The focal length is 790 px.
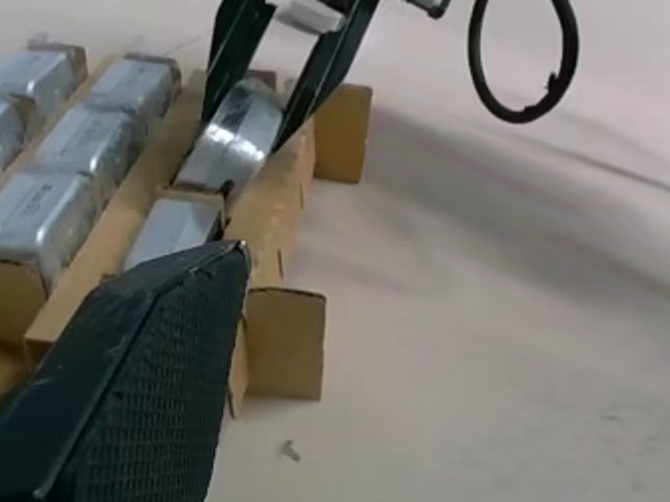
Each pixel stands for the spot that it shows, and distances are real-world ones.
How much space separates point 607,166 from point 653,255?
7.3 centimetres

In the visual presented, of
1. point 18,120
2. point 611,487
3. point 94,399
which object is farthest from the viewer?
point 18,120

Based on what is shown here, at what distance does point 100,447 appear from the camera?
66 mm

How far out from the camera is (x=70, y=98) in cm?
35.0

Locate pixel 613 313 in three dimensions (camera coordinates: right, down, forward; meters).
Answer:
(0.115, 0.026, 0.313)

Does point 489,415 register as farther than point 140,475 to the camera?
Yes

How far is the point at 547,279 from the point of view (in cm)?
32.7

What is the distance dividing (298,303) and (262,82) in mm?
128

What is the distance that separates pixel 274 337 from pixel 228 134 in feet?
0.279

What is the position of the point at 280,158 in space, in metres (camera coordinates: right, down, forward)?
(-0.021, -0.037, 0.316)

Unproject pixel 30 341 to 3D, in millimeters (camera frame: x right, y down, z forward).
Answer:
(-91, 27, 253)

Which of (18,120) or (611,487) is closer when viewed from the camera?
(611,487)

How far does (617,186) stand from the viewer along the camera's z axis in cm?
38.6

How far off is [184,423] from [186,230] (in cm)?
20.0

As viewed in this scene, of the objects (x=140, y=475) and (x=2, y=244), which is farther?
(x=2, y=244)

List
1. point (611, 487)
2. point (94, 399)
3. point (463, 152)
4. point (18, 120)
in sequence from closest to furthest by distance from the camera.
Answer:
point (94, 399)
point (611, 487)
point (18, 120)
point (463, 152)

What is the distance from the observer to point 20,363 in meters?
0.274

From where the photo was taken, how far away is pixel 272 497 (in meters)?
0.243

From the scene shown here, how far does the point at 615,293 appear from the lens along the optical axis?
32.3 cm

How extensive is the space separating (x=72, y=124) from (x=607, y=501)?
233mm

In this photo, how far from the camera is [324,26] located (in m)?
0.312

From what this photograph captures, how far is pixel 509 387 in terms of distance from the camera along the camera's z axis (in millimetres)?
281

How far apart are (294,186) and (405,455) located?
0.116m
